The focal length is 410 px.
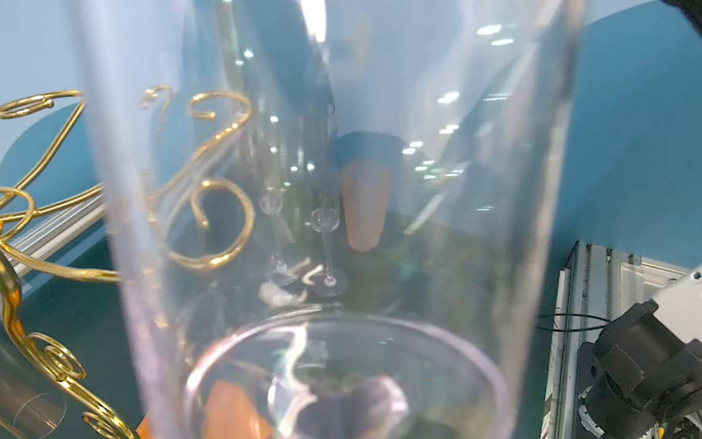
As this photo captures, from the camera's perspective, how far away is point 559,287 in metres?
0.621

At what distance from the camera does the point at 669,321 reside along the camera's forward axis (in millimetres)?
363

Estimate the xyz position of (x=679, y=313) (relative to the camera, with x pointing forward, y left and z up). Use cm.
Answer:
(36.0, -27.7, -7.7)

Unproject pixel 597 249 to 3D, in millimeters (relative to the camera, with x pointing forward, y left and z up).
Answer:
(687, -389, -53)

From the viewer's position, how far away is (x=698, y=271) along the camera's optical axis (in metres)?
0.365

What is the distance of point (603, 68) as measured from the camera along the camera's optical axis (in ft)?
1.960

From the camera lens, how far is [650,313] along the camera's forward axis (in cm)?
37.6

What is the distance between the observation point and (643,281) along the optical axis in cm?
63.5

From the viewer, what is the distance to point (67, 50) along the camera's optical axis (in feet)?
2.007

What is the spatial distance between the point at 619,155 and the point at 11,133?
2.708 ft

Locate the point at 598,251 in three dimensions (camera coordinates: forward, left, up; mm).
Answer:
(687, -391, -54)

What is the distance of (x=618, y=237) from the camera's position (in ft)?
2.261

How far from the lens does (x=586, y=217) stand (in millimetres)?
692

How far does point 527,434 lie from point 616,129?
16.20 inches
